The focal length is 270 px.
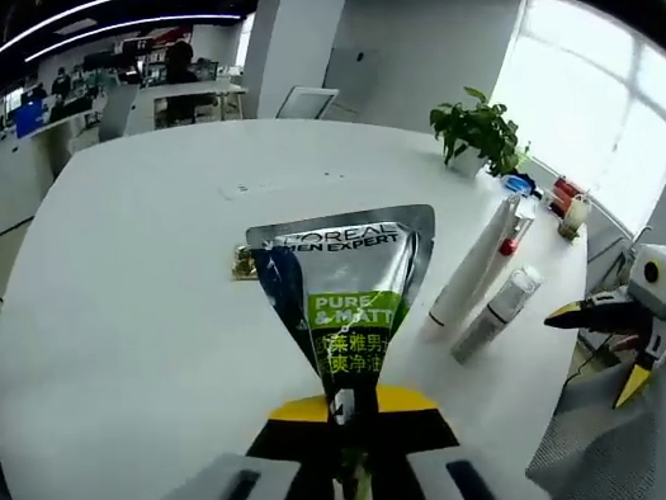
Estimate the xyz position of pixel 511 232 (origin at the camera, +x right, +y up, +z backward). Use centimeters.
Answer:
(18.4, 2.0, -23.2)

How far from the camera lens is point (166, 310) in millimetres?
246

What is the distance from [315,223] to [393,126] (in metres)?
3.067

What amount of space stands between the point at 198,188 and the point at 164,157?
0.224 meters

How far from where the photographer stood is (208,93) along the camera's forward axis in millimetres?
1824

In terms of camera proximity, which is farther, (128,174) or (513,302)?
(128,174)

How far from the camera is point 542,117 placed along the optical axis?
1573mm

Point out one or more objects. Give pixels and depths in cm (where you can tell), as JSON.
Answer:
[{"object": "small gold packet", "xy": [241, 263], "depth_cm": 32.4}, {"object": "potted plant", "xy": [478, 132], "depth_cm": 76.7}, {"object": "white bench", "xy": [114, 303]}]

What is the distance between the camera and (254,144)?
0.694 metres

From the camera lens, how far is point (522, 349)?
29.2cm

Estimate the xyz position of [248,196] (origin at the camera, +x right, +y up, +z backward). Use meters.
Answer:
(-0.153, 0.098, -0.459)

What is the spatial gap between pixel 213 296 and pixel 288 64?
9.235ft

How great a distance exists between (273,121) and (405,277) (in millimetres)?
1028

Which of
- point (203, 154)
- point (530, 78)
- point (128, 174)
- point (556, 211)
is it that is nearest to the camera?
point (128, 174)

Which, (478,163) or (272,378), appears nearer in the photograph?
(272,378)

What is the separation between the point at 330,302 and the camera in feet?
0.366

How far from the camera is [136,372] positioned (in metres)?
0.182

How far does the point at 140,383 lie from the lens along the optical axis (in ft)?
0.575
